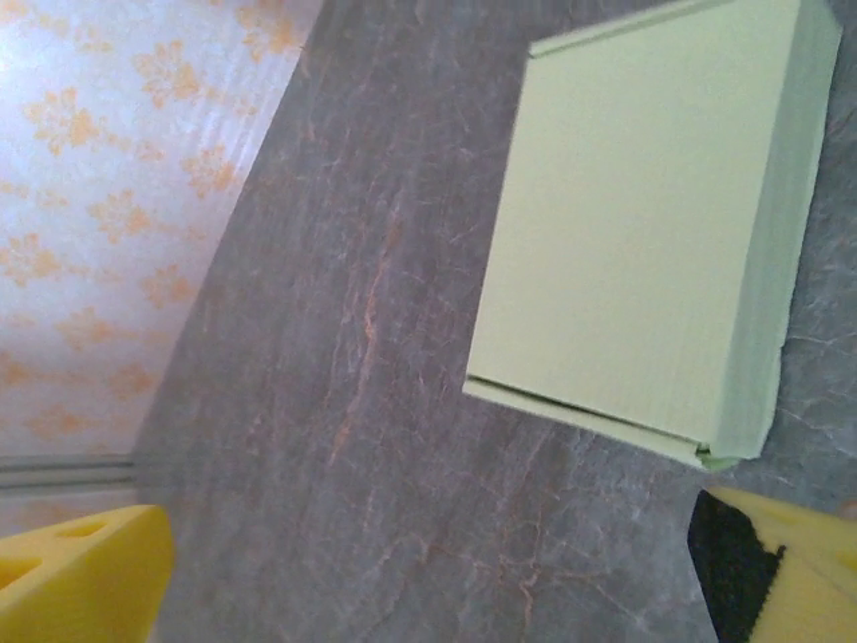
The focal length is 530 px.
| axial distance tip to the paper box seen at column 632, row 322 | 9 cm |
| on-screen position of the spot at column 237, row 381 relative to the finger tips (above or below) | above |
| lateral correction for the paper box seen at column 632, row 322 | 7 cm to the right |
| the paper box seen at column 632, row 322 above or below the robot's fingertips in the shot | above |
